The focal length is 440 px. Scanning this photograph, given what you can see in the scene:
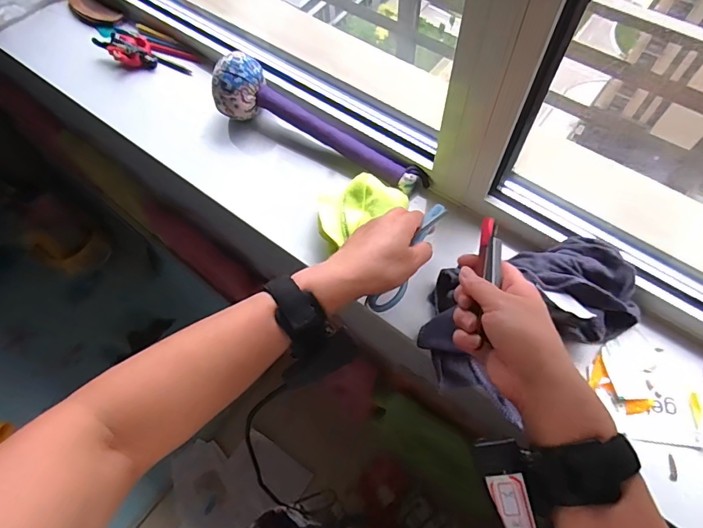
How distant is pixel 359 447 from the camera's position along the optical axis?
1.288 metres

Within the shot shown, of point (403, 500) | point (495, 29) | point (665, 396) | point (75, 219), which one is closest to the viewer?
point (495, 29)

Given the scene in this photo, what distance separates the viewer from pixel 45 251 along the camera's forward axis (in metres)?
1.493

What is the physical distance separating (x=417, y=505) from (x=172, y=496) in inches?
28.33

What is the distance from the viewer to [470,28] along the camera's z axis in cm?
36.4

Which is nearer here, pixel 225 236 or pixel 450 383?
pixel 450 383

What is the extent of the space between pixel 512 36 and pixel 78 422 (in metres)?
0.417

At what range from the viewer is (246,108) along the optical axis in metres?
0.591

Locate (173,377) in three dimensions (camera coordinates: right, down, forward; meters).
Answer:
(-0.126, 0.081, 0.309)

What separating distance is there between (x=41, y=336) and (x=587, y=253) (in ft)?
5.724

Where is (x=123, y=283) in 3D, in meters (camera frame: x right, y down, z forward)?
(-0.831, 0.073, 1.589)

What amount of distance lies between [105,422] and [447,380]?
31.9 cm

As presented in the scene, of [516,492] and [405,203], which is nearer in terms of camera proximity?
[516,492]

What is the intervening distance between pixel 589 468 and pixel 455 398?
62.1cm

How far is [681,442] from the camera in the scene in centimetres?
42.7

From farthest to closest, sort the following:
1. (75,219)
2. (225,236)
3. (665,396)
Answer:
(75,219)
(225,236)
(665,396)

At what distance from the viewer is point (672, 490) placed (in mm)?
410

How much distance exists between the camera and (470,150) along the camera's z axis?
1.551 feet

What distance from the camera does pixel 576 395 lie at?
293mm

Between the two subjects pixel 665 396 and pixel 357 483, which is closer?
pixel 665 396

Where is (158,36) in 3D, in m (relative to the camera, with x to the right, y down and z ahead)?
(-0.315, -0.370, 0.709)

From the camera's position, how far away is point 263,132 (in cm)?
62.7

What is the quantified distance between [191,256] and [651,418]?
3.534 feet
